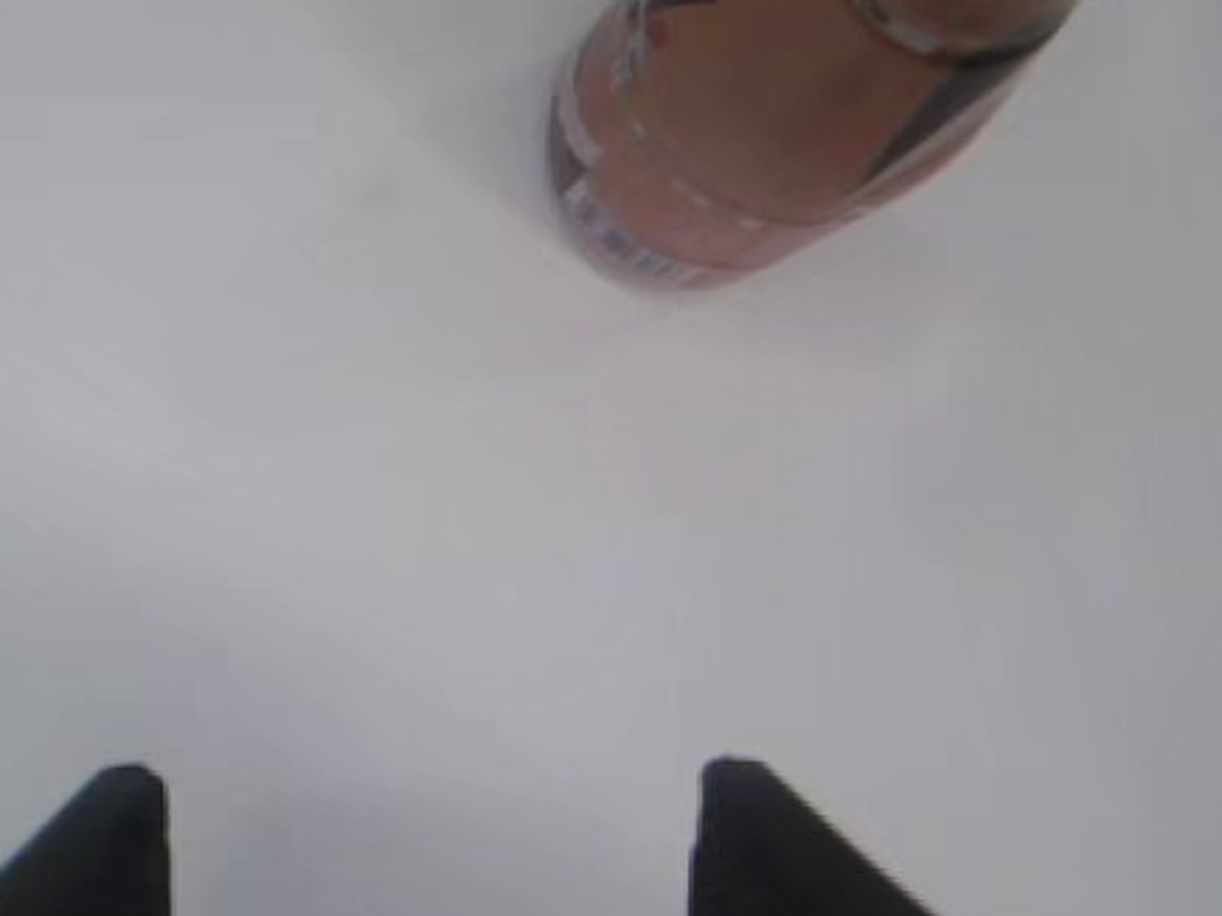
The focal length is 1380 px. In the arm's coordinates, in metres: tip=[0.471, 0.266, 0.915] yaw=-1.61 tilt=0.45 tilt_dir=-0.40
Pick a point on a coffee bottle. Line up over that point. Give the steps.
Coffee bottle: pixel (773, 82)
Going straight down, the gripper lands at: (293, 706)
Offset right in the image ≈ 0.057 m
Offset up in the image ≈ 0.094 m
Image right, in the arm's axes = (cos(yaw), sin(yaw)) = (cos(-1.61), sin(-1.61)) = (-0.039, -0.999)
Image up, in the arm's axes = (-sin(yaw), cos(yaw)) = (0.999, -0.039)
Move = offset right · image right + offset up · image up = 0.057 · (-0.039, -0.999) + 0.094 · (0.999, -0.039) = (0.092, -0.061) m
Goal = tip + move = (0.471, 0.266) + (0.092, -0.061) = (0.563, 0.205) m
Length of the move = √(0.092² + (-0.061)²) = 0.110 m
Lined up to begin with (within 0.02 m)? 0.110 ≥ 0.02, so no
